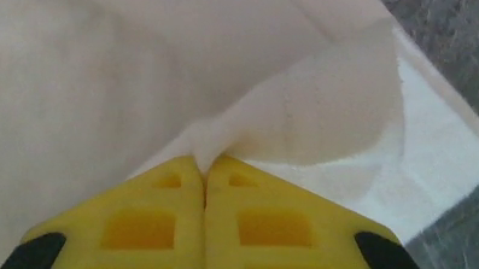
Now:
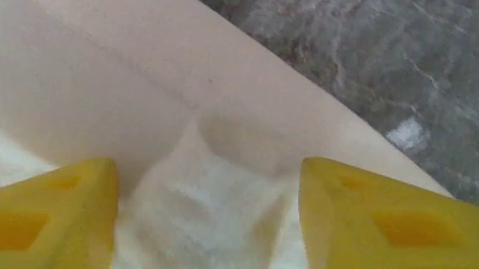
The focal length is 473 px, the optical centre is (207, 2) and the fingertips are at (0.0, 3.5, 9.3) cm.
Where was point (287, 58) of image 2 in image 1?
[453, 7]
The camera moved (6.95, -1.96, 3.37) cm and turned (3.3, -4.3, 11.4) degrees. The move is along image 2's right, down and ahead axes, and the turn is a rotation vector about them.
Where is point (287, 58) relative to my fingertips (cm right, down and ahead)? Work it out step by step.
In image 1: (453, 7)
Lens distortion: small
Without the rotation = (453, 7) rotated by (-3.3, 4.3, -11.4) degrees = (498, -20)
Disparity in x = 498 - 287 = 211 px
Pixels from centre = 498 - 207 = 291 px
Depth = (focal length * move right - pixels from centre * move ahead) / disparity = (473 * 6.95 - 291 * 3.37) / 211 = (3287.35 - 980.67) / 211 = 2306.68 / 211 = 10.9 cm
Right of the camera = (x - centre x) * depth / focal length = (287 - 207) * 10.9 / 473 = 1.8 cm
Down from the camera = (y - centre y) * depth / focal length = (58 - 2) * 10.9 / 473 = 1.3 cm
From the fingertips = (right, down, depth) - fingertips = (1.8, 1.3, 10.9) - (0.0, 3.5, 9.3) = (1.8, -2.2, 1.6) cm
Between the fingers? no
